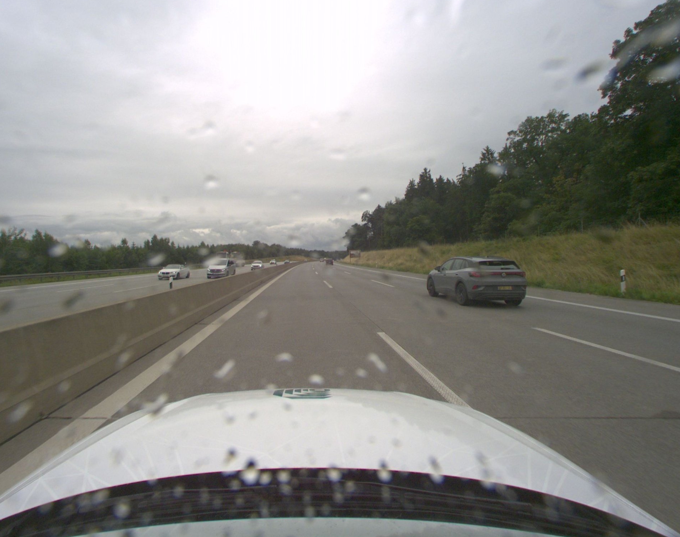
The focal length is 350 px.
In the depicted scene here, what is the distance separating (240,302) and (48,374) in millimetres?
8900

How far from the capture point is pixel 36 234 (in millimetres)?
65852

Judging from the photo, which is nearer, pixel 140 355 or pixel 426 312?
pixel 140 355

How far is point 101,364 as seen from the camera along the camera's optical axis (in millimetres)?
4139

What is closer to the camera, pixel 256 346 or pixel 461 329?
pixel 256 346

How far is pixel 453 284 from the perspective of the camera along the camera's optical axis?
1266 cm

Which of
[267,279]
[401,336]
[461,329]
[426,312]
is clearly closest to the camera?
[401,336]

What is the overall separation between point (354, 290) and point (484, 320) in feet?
28.8

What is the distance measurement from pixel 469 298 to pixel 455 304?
28.9 inches

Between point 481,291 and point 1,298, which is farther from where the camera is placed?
point 1,298

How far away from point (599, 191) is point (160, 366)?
37.8m

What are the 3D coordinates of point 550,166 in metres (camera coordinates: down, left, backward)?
(-14.37, -29.19, -52.96)

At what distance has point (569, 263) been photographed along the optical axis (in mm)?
24827

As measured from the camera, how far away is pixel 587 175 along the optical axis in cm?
3390

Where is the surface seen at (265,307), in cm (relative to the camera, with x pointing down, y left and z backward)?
(123, 245, -1097)

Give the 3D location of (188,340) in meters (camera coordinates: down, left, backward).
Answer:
(1.36, 2.90, -6.33)

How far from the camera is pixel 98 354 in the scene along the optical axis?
417 cm

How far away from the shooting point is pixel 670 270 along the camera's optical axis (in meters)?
18.3

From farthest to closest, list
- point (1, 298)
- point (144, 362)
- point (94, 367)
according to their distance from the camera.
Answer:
point (1, 298) → point (144, 362) → point (94, 367)

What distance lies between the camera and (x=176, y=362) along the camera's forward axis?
16.5 feet

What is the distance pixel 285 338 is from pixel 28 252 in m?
82.0

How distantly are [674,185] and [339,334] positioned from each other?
108ft

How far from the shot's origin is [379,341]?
21.8ft
